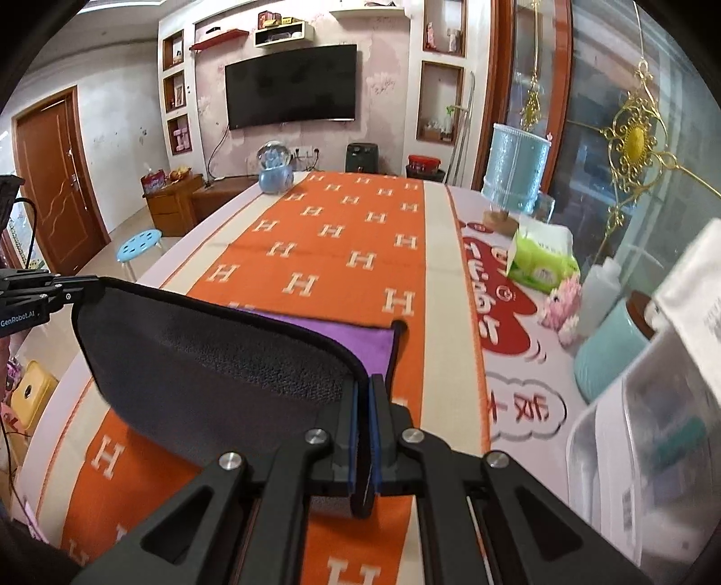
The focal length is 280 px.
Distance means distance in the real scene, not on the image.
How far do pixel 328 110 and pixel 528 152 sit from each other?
5.826 feet

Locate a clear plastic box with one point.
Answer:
(649, 450)

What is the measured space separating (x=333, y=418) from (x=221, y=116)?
2.67 meters

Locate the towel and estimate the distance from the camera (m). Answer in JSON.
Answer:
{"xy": [347, 335], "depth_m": 0.330}

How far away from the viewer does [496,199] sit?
52.2 centimetres

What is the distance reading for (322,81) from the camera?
147.4cm

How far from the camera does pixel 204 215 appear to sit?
6.714 feet

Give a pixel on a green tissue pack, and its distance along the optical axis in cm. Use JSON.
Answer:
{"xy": [541, 261], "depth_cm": 39.4}

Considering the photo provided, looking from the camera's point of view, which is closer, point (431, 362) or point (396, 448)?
point (396, 448)

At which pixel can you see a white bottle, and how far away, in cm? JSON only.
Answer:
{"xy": [597, 293], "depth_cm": 29.0}

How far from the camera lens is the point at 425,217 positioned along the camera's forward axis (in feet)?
1.96

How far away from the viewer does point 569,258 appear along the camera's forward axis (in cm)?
39.0

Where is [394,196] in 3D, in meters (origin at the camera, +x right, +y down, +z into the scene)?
(0.085, -0.299, 0.687)

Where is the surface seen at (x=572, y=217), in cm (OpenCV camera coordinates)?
(54.8, -24.1, 53.5)

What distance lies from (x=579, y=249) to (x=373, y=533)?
2.317ft

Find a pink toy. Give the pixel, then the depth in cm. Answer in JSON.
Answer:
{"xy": [561, 308], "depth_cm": 32.0}

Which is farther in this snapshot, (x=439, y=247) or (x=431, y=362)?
(x=439, y=247)

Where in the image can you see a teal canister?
[611, 356]

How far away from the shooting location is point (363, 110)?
1.66 metres

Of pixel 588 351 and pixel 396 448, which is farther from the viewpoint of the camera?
pixel 588 351

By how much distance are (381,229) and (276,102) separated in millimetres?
1925

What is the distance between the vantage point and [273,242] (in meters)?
0.50

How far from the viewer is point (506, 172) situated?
0.47 metres
